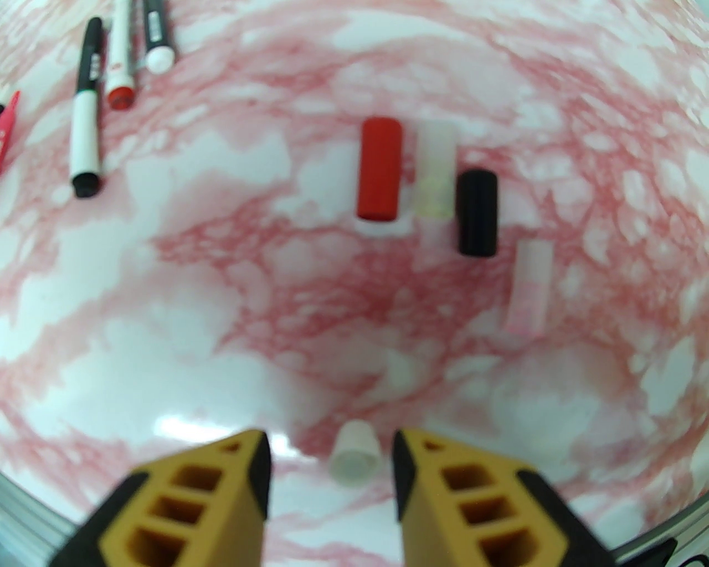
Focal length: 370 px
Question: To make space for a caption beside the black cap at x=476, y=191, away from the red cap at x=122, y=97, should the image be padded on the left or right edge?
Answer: right

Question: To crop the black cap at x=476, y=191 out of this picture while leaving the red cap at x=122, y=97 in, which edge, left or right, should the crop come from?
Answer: right

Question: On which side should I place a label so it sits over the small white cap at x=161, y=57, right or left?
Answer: left

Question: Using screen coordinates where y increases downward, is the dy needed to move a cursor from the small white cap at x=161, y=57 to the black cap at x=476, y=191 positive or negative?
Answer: positive

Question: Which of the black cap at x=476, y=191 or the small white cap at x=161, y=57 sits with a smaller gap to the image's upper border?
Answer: the small white cap

